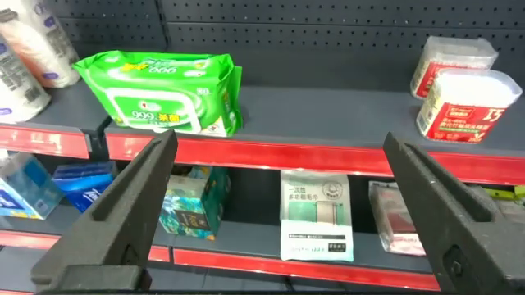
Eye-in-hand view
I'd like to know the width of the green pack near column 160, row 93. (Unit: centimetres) About 10.3 centimetres.
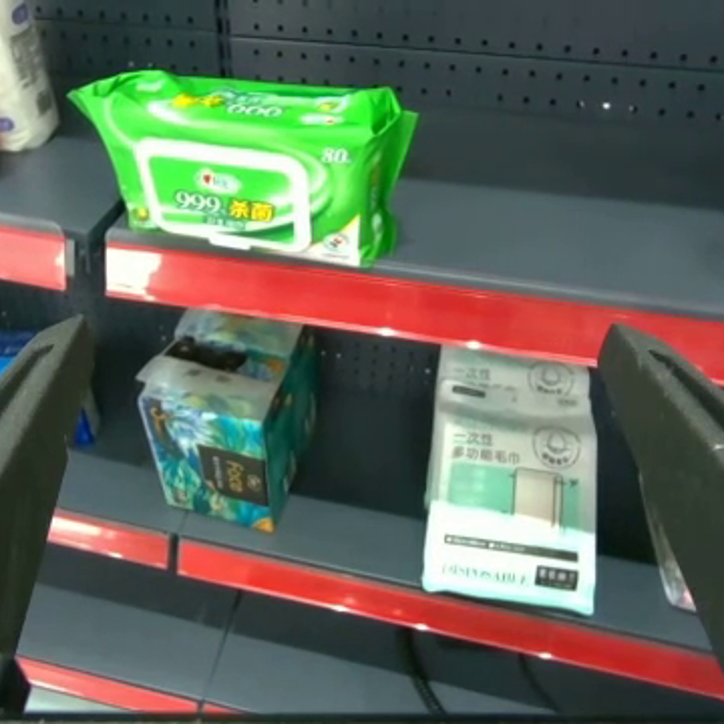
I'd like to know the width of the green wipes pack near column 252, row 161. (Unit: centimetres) About 10.7 centimetres.
